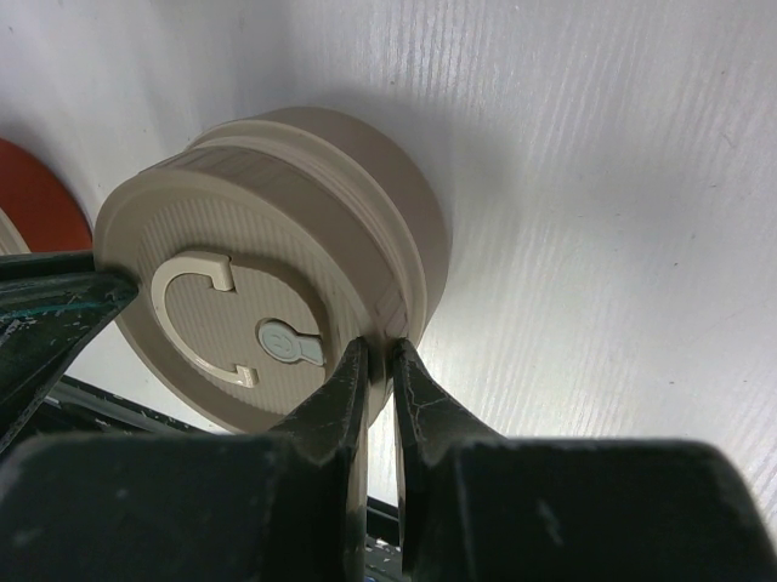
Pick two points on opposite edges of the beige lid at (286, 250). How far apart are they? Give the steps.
Physical span ≈ 13.1 cm
Endpoints: (130, 341), (420, 174)
Apparent span = √((420 − 130)² + (341 − 174)²) = 335 px
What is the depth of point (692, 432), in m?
0.194
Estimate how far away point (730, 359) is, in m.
0.173
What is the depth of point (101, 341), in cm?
35.1
